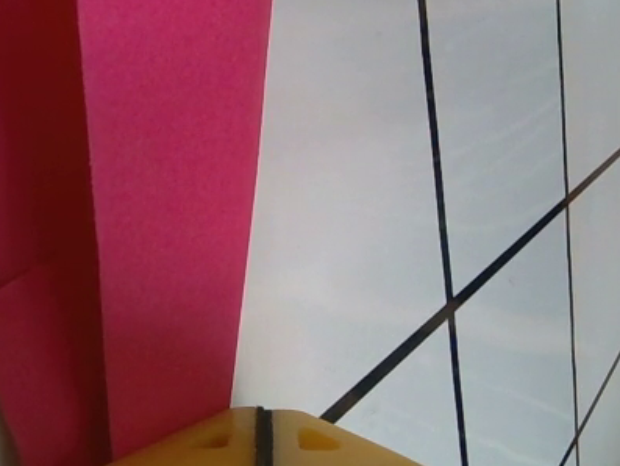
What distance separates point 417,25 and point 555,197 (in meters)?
0.110

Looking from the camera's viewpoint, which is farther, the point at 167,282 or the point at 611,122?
the point at 611,122

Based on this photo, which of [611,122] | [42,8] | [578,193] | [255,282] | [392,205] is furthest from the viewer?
[611,122]

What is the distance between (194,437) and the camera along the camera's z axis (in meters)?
0.081

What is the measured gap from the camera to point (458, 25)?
0.508 ft

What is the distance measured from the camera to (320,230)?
115 mm

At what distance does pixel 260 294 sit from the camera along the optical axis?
0.336 ft

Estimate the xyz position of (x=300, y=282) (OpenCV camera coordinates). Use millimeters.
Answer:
(-2, 9, 111)

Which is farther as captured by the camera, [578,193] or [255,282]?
[578,193]

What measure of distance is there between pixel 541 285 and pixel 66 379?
181 mm

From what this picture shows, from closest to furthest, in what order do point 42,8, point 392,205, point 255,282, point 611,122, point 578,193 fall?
1. point 42,8
2. point 255,282
3. point 392,205
4. point 578,193
5. point 611,122

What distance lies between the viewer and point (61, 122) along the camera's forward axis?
0.217 ft

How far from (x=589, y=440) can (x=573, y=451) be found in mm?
25

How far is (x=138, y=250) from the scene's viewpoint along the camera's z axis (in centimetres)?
7.2

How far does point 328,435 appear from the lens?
82 millimetres

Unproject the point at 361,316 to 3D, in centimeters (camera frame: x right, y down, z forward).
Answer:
(1.0, 1.7, 12.8)

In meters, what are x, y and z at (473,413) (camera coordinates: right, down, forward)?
(0.045, 0.050, 0.177)

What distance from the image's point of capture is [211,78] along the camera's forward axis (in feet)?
0.247

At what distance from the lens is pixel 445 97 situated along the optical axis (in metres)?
0.152

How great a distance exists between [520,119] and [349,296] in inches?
3.98

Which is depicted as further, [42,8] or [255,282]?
[255,282]

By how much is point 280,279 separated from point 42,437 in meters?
0.048

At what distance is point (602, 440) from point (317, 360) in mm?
239
